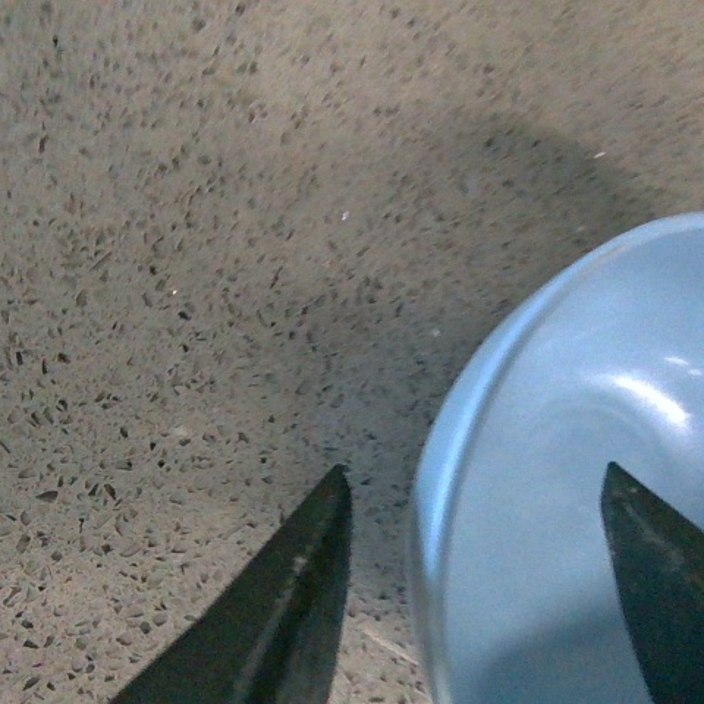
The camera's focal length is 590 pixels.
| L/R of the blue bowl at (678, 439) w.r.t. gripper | right |
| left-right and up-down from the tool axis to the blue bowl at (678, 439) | 0.067 m to the right; 0.033 m down |
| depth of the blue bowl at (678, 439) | 0.166 m |
